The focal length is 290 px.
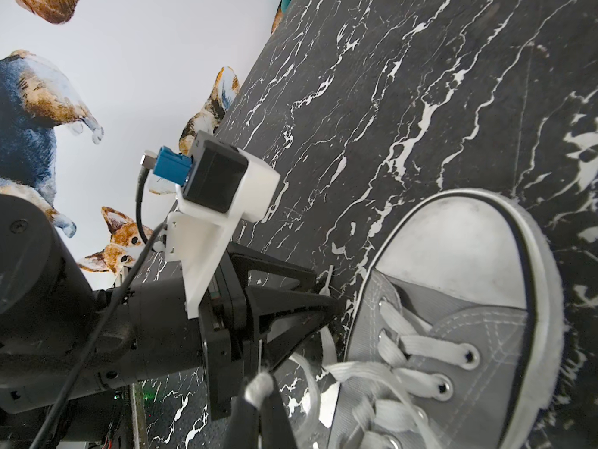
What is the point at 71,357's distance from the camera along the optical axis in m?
0.142

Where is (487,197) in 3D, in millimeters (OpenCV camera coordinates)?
(90, -12, 155)

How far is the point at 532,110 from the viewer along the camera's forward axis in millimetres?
197

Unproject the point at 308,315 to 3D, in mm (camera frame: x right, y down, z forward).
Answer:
(5, 61, 211)

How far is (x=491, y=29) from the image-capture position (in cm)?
23.7

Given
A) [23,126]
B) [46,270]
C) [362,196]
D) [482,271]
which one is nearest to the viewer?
[46,270]

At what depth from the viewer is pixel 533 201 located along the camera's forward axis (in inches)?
7.03

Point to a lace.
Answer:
(258, 384)

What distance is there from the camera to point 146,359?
6.55 inches

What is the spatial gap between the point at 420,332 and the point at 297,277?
0.315 ft

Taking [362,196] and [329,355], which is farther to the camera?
[362,196]

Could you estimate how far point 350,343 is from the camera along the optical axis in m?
0.182

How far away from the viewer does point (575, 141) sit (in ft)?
0.581

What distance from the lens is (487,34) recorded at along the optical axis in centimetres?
23.7

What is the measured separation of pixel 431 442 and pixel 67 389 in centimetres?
17.4

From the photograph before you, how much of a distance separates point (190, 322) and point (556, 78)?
261 millimetres

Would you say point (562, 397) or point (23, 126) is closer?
point (562, 397)

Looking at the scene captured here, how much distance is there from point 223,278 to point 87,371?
0.302 ft
